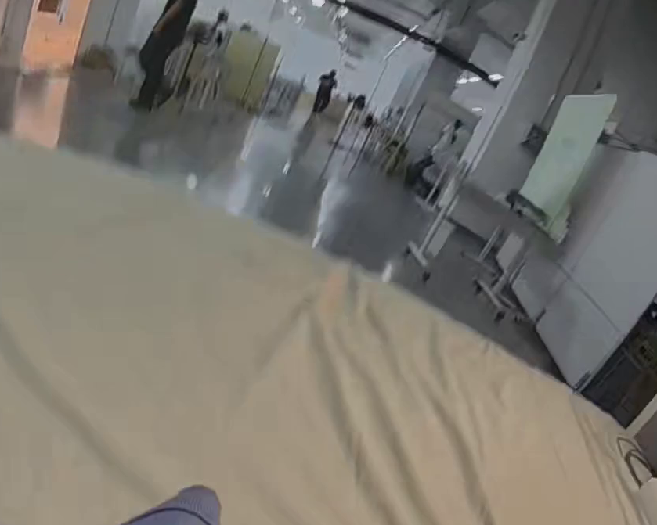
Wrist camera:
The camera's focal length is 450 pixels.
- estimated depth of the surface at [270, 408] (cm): 47.9
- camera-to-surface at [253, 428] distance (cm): 43.5
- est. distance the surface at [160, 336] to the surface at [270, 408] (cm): 15.8
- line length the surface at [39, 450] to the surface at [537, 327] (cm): 404.6
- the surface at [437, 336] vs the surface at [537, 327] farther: surface at [537, 327]
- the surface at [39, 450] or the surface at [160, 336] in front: surface at [39, 450]
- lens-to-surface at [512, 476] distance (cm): 62.2
